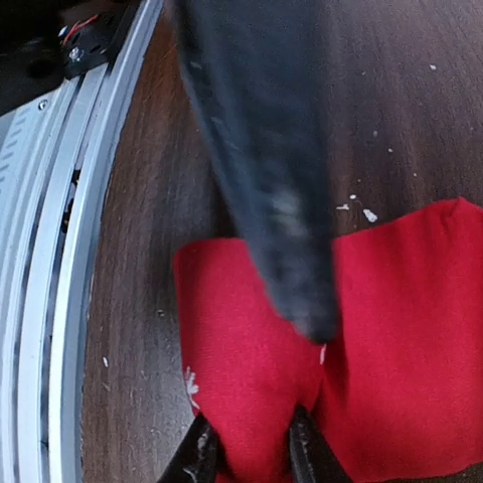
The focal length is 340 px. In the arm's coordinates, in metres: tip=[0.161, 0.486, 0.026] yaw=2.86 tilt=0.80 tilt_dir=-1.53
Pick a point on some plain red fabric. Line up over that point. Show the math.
Plain red fabric: at (411, 397)
Spot straight below the gripper: (254, 423)
Error right in the image ≈ 0.046 m
Error up in the image ≈ 0.005 m
Image right, in the arm's axes = (cos(yaw), sin(yaw)) = (cos(2.86), sin(2.86)) = (-0.961, 0.278)
Image up, in the arm's axes = (-sin(yaw), cos(yaw)) = (-0.278, -0.961)
Move = error right * image right + error up * image up = 0.046 * (-0.961, 0.278) + 0.005 * (-0.278, -0.961) = (-0.046, 0.008) m
Goal = tip + move = (0.161, 0.486) + (-0.046, 0.008) = (0.115, 0.494) m
Length of the move = sqrt((-0.046)^2 + 0.008^2) = 0.047 m
Already lined up (within 0.02 m)? 0.047 >= 0.02, so no
